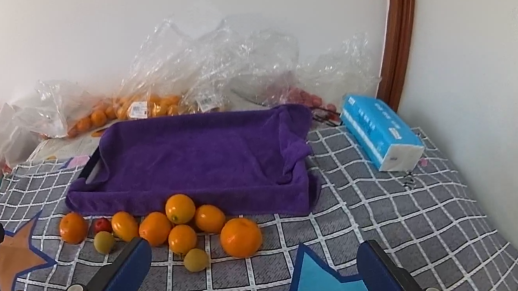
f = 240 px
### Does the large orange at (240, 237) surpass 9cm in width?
Nope.

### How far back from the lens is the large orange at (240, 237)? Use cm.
23.2cm.

